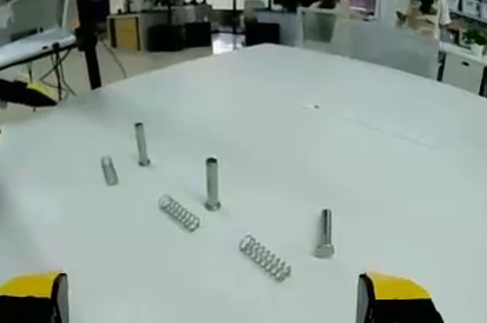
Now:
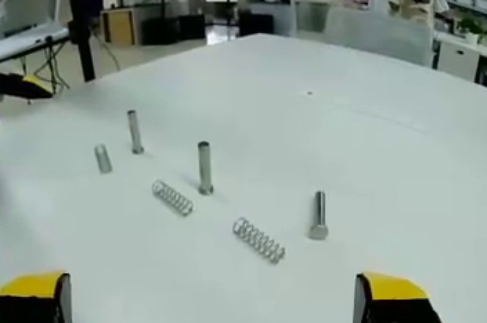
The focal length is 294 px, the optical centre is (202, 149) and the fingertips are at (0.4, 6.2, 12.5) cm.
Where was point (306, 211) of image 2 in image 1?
[312, 229]
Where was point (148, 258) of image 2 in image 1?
[154, 273]
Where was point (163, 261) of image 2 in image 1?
[169, 276]
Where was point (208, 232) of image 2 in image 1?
[214, 248]
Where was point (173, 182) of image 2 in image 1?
[180, 197]
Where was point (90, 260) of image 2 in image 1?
[94, 269]
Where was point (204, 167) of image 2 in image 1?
[211, 183]
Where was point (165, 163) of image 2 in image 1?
[171, 175]
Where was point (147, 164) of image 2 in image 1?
[153, 177]
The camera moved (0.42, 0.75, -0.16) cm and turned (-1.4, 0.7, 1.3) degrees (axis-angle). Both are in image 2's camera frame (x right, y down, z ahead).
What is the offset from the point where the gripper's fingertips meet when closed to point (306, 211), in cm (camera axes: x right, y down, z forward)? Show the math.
Match in image 1: (312, 229)
Lens distortion: too large to triangulate
Depth by eye ~ 27.4 cm
Right of the camera ~ 10.3 cm
Down from the camera ~ 6.2 cm
Offset = (right, down, depth) - fingertips = (10.3, 6.2, 27.4) - (0.4, 6.2, 12.5) = (9.9, 0.0, 14.9) cm
Between the fingers? no
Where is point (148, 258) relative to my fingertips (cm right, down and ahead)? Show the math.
Match in image 1: (154, 273)
Lens distortion: too large to triangulate
Depth by eye ~ 23.6 cm
Right of the camera ~ -4.6 cm
Down from the camera ~ 9.4 cm
Offset = (right, down, depth) - fingertips = (-4.6, 9.4, 23.6) - (0.4, 6.2, 12.5) = (-5.0, 3.2, 11.1) cm
Between the fingers? no
